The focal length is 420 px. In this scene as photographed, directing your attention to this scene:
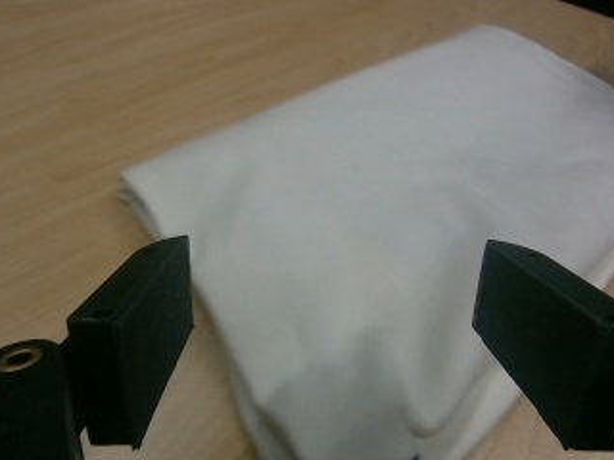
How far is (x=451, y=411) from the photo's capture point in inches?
5.73

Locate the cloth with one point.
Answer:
[425,219]

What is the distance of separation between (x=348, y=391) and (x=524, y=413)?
6.4 cm

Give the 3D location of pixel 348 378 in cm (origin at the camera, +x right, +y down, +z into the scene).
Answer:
(1.5, 5.3, 14.7)

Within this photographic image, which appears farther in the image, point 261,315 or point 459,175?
point 459,175

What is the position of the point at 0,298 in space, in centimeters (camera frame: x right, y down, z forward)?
(-11.8, 2.6, 15.6)

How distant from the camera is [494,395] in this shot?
15.1 centimetres

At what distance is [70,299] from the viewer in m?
0.159

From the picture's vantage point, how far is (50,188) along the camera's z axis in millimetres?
196

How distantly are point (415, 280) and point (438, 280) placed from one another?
1.1 cm

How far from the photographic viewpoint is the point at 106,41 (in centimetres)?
30.0

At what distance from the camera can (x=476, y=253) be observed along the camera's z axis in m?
0.196

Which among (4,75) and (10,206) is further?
(4,75)

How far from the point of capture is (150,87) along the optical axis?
26.5 centimetres

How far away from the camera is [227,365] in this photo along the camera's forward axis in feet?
0.488

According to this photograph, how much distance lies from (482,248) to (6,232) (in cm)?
21.5

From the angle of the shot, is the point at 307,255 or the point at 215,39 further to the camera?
the point at 215,39

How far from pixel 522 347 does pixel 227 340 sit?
0.331 ft
